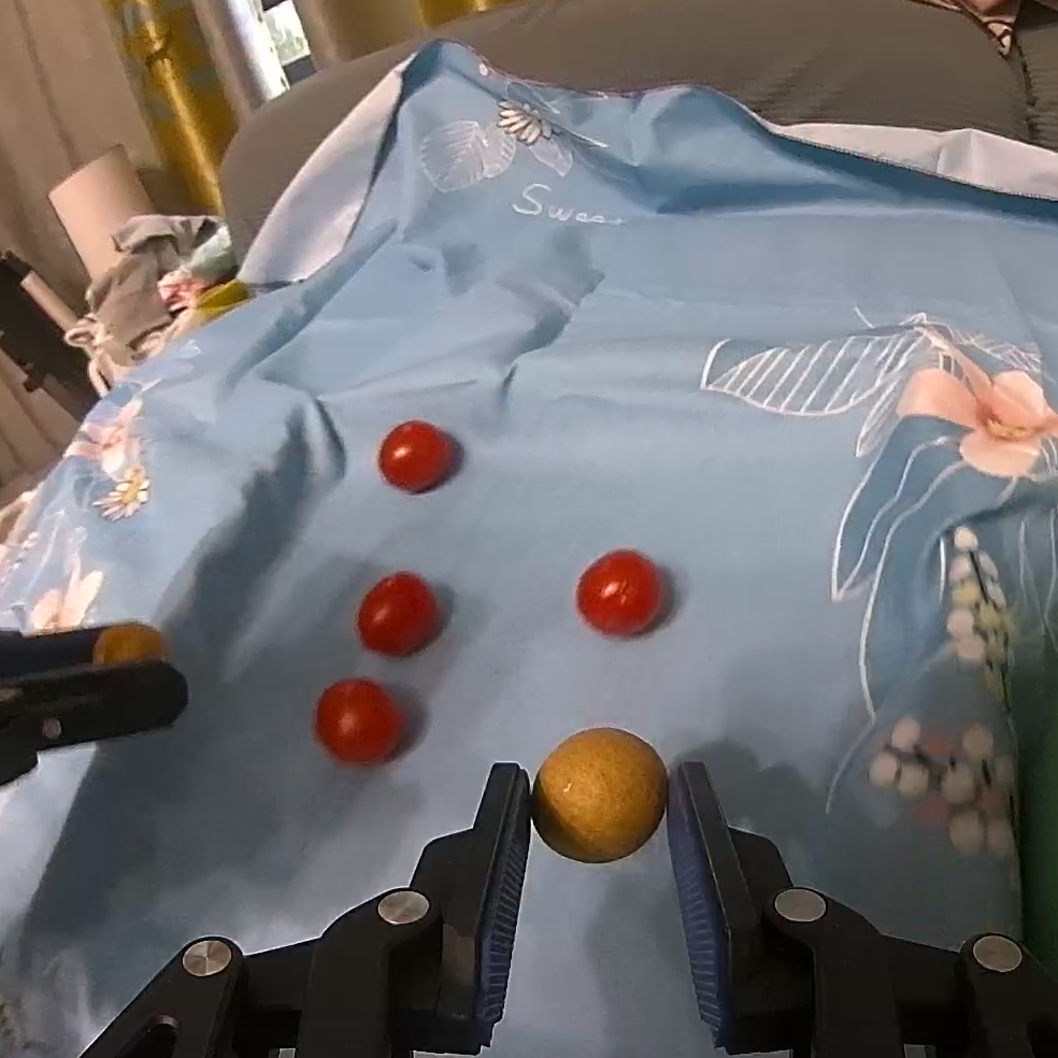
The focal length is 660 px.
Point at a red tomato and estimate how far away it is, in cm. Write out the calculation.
Location: (360, 726)
Edges: (358, 678), (358, 765)
Apparent size = 765 − 678 = 87 px
Physical size ≈ 2.6 cm
Distance = focal length × physical size ÷ apparent size = 660 × 2.6 ÷ 87 = 19.7 cm
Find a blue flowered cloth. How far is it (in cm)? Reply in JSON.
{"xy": [856, 386], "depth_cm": 23.1}
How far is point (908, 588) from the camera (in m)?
0.180
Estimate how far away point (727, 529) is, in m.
0.229
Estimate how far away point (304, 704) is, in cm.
22.0
